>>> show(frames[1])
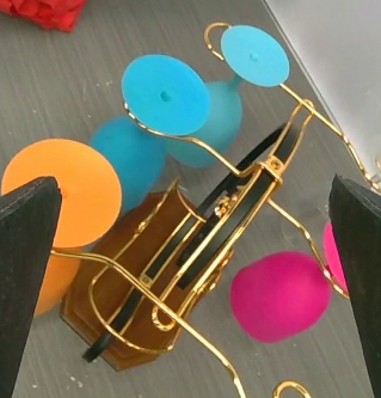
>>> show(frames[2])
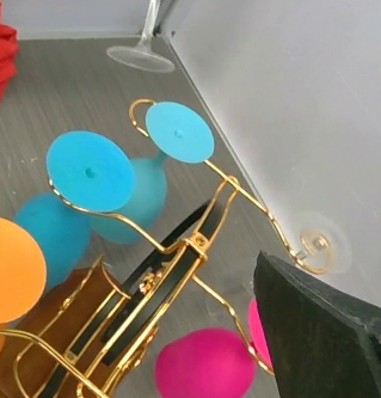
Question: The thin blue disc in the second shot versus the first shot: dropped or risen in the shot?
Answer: dropped

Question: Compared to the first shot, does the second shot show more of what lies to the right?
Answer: yes

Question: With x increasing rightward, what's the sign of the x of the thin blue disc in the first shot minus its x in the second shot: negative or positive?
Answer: positive

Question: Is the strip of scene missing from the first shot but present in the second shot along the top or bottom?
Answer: top

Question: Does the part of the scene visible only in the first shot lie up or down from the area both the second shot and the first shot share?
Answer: down

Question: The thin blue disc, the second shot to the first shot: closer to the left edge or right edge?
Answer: right edge

